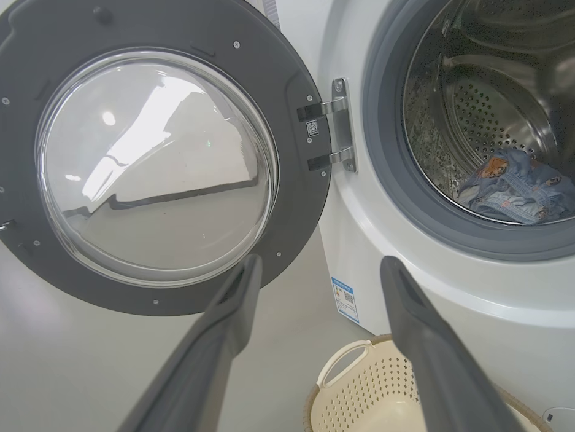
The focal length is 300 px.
<question>Tell me how far into the scene pixel (239, 217) sits, measured from the camera.</question>
<answer>18 inches</answer>
<question>Estimate the camera's range to pixel (185, 295).</question>
<answer>19 inches</answer>
<question>Give the depth of pixel (309, 86) relative to the camera.</question>
<answer>17 inches</answer>
<question>Which of the two, pixel (462, 85) or pixel (568, 31), is further from the camera?</question>
<answer>Pixel (462, 85)</answer>
<question>What depth does the camera see pixel (314, 203) at?</question>
<answer>19 inches</answer>
